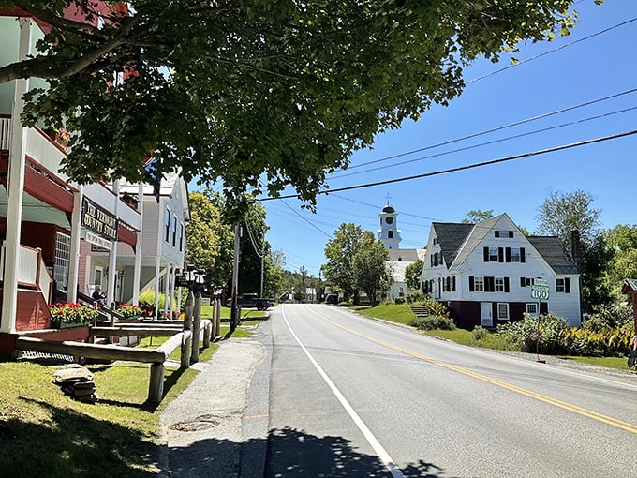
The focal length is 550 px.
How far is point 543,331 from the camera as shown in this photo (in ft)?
92.0

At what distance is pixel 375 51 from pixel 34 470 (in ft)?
17.3

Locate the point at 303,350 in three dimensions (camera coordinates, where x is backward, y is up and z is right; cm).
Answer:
(-2239, -456, -60)

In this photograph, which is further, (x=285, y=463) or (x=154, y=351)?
(x=154, y=351)

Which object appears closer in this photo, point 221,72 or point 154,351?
point 221,72

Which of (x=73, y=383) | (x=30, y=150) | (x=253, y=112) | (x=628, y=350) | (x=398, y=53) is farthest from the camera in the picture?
(x=628, y=350)

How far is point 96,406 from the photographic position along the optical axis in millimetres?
8781

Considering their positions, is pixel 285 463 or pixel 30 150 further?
pixel 30 150

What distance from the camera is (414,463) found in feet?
22.1

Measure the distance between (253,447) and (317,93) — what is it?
16.0 feet

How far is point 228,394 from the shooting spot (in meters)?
12.1

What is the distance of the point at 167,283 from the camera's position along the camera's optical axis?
30328 mm

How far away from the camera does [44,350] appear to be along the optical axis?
32.9 feet

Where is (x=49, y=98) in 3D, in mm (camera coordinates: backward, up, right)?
(-7242, 1860, -3577)

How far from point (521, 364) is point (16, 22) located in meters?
19.2

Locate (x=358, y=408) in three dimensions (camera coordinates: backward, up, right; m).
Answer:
(-10.27, -3.18, 0.75)

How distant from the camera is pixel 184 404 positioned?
10594 millimetres

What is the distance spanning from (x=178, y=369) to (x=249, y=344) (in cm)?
975

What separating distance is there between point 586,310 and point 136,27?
2309 inches

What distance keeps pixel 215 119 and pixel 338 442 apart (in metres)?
5.01

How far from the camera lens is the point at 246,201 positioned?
28.9 feet

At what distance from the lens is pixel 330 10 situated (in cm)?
643

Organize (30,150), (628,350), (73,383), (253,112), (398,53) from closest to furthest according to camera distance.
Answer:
(398,53)
(253,112)
(73,383)
(30,150)
(628,350)
